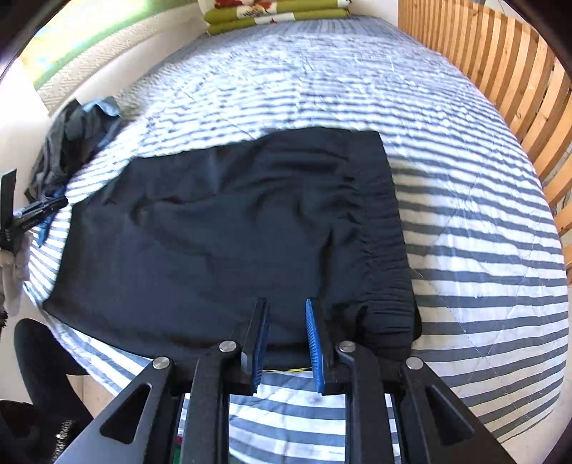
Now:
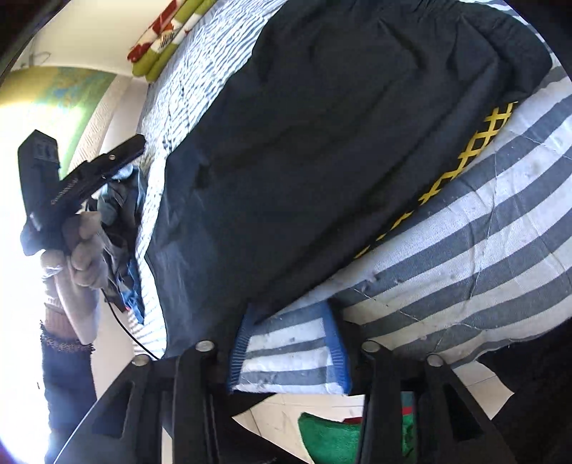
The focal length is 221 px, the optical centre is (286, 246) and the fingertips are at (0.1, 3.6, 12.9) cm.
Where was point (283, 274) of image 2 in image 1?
[134, 333]
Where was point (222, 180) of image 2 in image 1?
[143, 236]
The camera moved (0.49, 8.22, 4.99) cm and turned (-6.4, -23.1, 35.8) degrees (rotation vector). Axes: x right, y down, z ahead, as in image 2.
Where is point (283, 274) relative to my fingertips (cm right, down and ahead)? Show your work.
Same point in image 1: (134, 333)
Lens distortion: too large to triangulate
Estimated depth ≈ 13.8 cm
Right of the camera = (x − centre x) × depth / focal length = (283 − 286) × 13.8 / 221 = -0.2 cm
Down from the camera = (y − centre y) × depth / focal length = (274 − 246) × 13.8 / 221 = 1.7 cm
Offset = (right, down, depth) − fingertips = (-0.2, 1.7, 13.8) − (0.1, 3.6, 12.9) = (-0.3, -1.9, 0.9) cm
Would the fingertips close on that exact spot? maybe
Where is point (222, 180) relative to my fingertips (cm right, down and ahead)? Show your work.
Same point in image 1: (143, 236)
Lens distortion: too large to triangulate
Estimated depth ≈ 17.9 cm
Right of the camera ≈ -5.5 cm
Down from the camera ≈ -5.6 cm
Offset = (right, down, depth) − fingertips = (-5.5, -5.6, 17.9) − (0.1, 3.6, 12.9) = (-5.6, -9.2, 5.0) cm
Would the fingertips close on that exact spot? no
